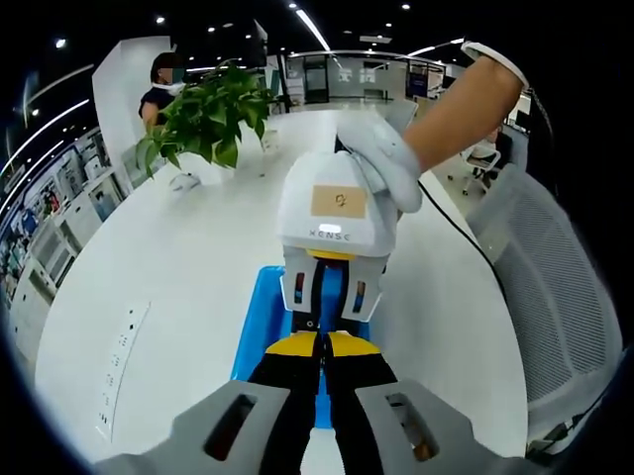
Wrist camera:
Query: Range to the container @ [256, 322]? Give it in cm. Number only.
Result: 20
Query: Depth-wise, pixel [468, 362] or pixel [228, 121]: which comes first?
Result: pixel [468, 362]
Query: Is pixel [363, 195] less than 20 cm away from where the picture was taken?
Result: Yep.
